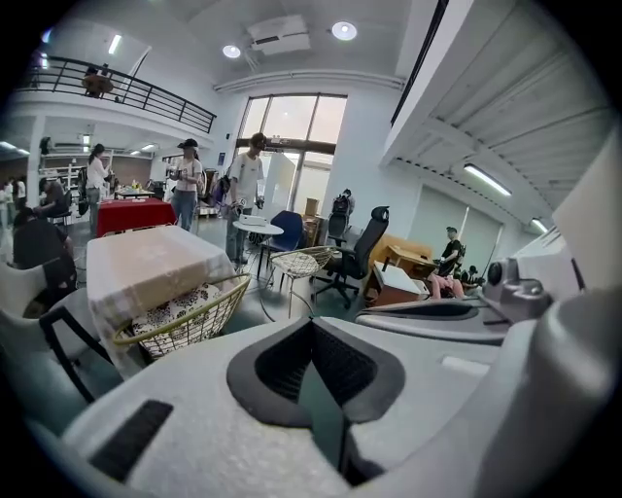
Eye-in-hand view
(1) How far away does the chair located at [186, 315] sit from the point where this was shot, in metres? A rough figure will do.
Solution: Approx. 0.23m
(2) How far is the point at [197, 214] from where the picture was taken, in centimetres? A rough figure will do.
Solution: Approx. 343cm
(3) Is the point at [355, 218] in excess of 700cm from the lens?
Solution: Nope
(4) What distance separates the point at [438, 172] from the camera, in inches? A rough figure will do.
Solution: Approx. 110in
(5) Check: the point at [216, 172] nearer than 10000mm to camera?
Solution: Yep
